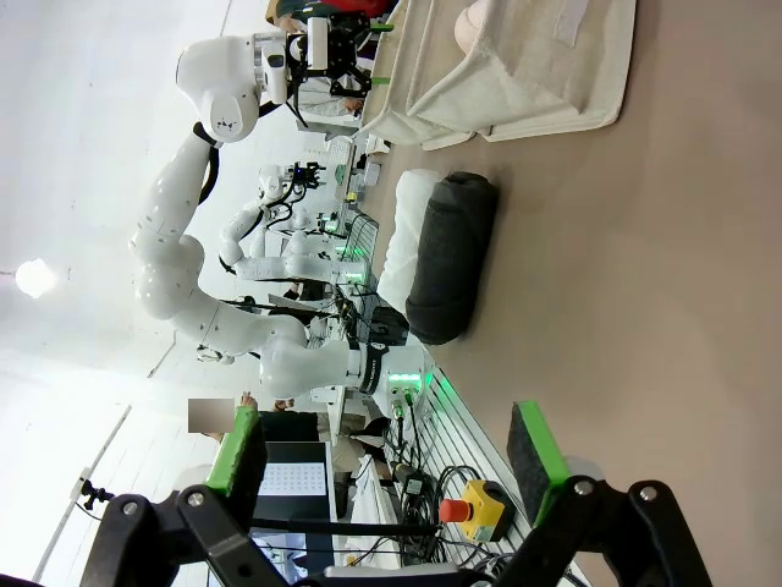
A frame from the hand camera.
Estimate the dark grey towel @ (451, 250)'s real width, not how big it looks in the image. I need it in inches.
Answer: About 3.2 inches
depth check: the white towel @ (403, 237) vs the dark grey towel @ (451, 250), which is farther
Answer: The white towel
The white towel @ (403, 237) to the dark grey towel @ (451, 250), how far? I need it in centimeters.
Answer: About 17.1 centimeters
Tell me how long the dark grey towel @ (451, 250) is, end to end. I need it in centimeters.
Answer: About 21.6 centimeters
